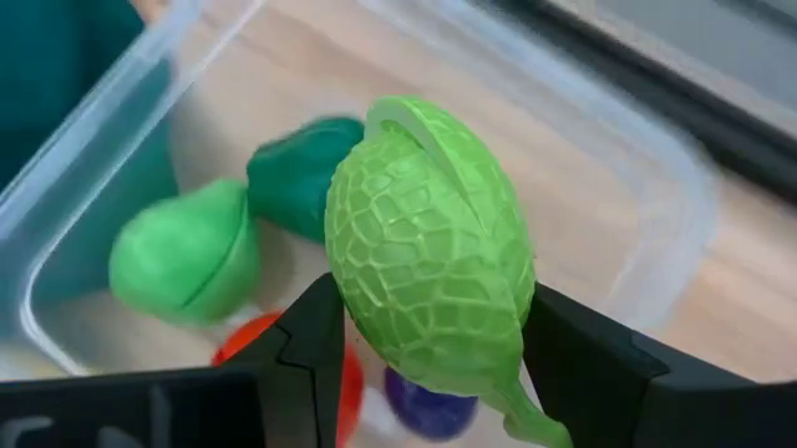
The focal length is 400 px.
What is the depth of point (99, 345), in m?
0.177
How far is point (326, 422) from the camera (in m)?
0.075
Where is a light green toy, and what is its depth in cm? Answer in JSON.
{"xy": [430, 254], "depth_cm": 8.2}
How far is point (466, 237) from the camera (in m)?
0.081
